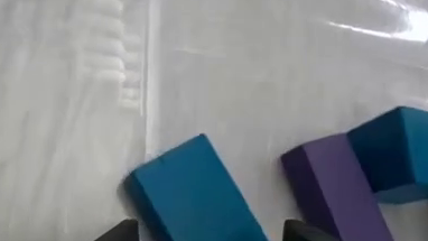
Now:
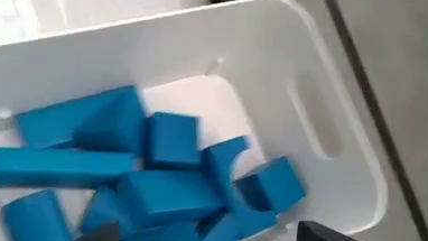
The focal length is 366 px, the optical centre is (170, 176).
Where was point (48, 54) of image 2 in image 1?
out of view
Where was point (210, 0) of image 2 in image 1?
out of view
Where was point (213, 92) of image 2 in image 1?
out of view
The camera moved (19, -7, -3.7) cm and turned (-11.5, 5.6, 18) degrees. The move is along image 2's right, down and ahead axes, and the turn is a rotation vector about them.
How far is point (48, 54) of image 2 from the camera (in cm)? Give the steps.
Match in image 1: out of view, so can't triangulate
Estimated depth ≈ 17.6 cm
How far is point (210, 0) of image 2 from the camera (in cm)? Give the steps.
Match in image 1: out of view, so can't triangulate
Estimated depth ≈ 29.5 cm
